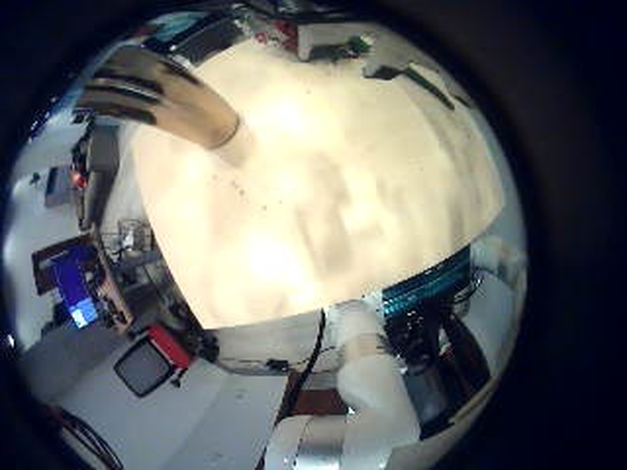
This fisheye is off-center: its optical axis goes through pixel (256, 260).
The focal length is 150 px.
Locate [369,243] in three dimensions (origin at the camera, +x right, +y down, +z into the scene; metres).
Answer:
(0.189, -0.029, 0.213)

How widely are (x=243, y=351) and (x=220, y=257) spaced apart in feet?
4.67

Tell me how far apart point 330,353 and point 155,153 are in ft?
5.10

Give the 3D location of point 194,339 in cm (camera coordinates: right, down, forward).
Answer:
(-66.6, 83.0, 134.2)

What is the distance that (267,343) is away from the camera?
1240 mm

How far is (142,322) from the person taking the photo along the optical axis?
1442 millimetres

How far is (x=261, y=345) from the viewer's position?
1.27m

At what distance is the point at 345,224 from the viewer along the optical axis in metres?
0.22

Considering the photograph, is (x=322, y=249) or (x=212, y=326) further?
(x=212, y=326)

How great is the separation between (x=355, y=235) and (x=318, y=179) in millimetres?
114

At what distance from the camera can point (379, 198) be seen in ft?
0.61

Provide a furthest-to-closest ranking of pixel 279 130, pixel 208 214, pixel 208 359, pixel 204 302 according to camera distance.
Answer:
pixel 208 359 → pixel 204 302 → pixel 208 214 → pixel 279 130

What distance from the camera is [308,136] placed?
0.641 ft

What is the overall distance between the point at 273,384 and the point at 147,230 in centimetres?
206.1

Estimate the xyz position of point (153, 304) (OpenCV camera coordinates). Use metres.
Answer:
(-1.284, 0.538, 1.513)

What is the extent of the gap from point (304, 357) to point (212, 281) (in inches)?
50.38

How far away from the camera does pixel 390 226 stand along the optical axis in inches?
7.52

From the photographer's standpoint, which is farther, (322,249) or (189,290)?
(189,290)

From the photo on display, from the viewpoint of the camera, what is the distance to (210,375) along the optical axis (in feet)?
4.62

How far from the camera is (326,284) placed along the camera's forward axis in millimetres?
258

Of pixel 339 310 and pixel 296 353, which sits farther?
pixel 296 353

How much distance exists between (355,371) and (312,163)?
0.32 metres

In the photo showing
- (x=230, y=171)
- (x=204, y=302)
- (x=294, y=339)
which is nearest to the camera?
(x=230, y=171)
